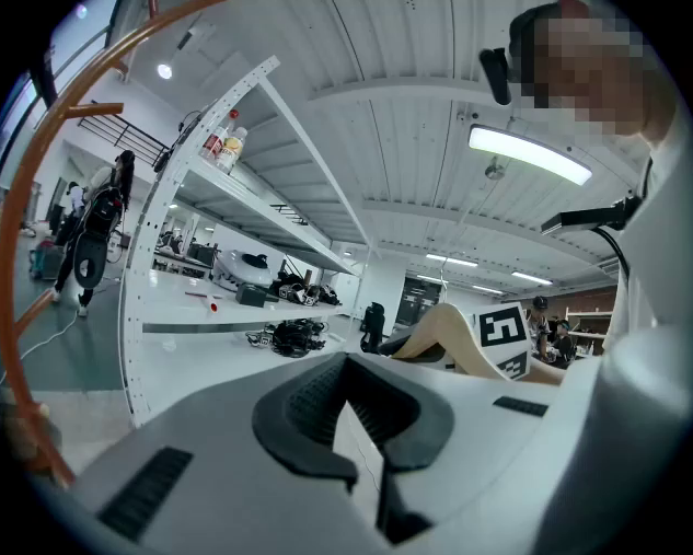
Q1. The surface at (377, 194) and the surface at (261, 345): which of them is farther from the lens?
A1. the surface at (377, 194)

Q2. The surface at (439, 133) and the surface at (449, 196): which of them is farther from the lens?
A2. the surface at (449, 196)

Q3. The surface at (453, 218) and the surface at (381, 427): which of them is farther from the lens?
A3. the surface at (453, 218)

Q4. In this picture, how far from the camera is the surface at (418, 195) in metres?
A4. around 2.51 m

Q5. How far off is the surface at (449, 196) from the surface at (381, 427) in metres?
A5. around 3.05 m

